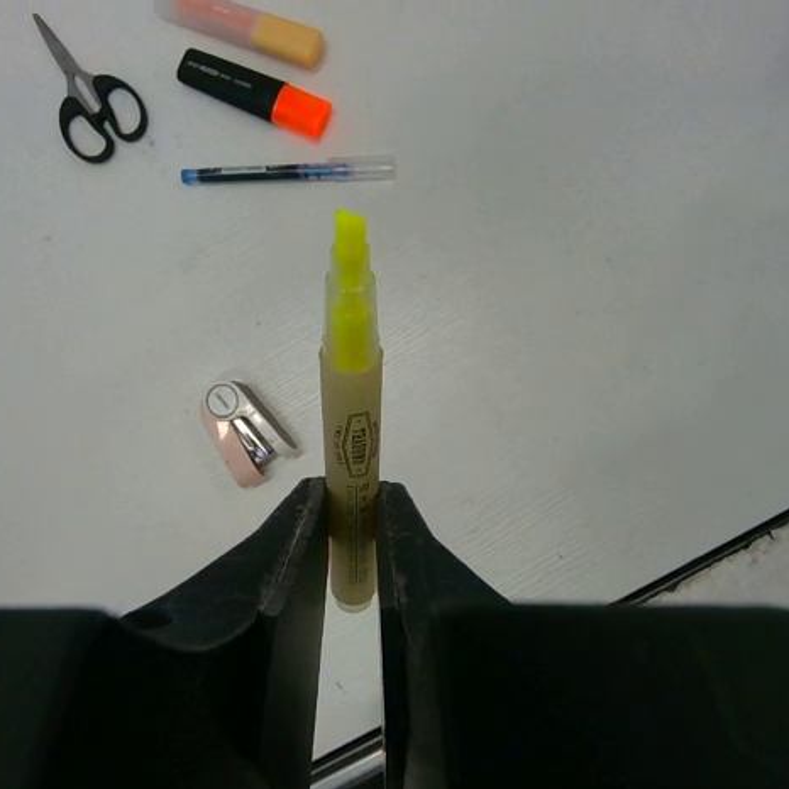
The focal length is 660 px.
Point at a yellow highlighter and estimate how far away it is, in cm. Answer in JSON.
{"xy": [349, 359], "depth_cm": 10.9}
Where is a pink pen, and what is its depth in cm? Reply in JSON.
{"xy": [297, 43], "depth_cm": 42.5}
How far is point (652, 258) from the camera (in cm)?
42.3
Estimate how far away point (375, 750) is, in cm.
42.9
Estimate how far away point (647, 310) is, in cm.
42.2
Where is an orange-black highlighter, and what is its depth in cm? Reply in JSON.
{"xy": [253, 92], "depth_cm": 42.7}
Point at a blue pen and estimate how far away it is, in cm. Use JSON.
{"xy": [376, 168], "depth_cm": 43.4}
